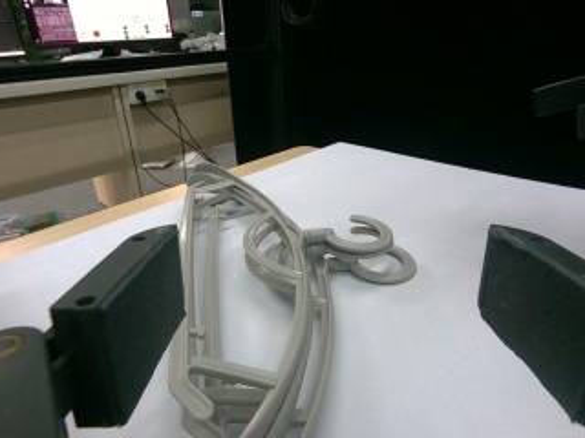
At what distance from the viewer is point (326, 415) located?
226 mm

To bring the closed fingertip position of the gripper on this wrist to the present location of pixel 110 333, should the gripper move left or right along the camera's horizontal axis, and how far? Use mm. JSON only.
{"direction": "left", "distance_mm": 43}

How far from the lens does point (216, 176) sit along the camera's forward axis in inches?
19.57

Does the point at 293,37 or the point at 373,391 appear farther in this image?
the point at 293,37

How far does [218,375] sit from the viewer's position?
0.21 m

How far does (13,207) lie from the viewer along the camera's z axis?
6.871 ft

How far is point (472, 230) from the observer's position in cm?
41.8

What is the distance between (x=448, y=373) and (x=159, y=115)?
1.72 metres

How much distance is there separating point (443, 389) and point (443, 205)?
11.20 inches

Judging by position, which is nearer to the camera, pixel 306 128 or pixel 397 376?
pixel 397 376

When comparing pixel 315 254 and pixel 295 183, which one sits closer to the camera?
pixel 315 254

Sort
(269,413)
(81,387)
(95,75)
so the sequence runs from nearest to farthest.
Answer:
(81,387)
(269,413)
(95,75)

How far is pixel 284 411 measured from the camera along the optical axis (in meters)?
0.20

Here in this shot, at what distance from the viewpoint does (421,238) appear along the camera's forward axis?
1.343 ft

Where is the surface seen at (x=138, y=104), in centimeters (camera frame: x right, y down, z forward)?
(-64.2, -47.7, 165.0)

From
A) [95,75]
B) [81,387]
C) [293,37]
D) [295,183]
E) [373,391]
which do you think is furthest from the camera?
[95,75]

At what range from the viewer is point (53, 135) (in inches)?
59.26

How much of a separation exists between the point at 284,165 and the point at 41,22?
159.3 cm

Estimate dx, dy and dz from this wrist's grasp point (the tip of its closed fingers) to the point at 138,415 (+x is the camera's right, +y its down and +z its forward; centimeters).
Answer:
(-10.2, 10.8, 11.7)

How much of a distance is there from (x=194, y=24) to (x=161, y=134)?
1524mm

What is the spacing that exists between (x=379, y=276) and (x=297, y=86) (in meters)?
1.19

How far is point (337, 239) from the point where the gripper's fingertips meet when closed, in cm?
23.6

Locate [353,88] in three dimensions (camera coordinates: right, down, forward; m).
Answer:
(0.193, -0.411, 1.239)

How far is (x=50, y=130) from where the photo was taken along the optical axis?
58.63 inches

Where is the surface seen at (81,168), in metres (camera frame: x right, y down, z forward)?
(-0.859, -0.205, 1.615)

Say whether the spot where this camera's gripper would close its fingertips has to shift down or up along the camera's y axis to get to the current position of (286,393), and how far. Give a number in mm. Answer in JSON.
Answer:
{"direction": "down", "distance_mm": 86}

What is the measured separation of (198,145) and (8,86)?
0.76m
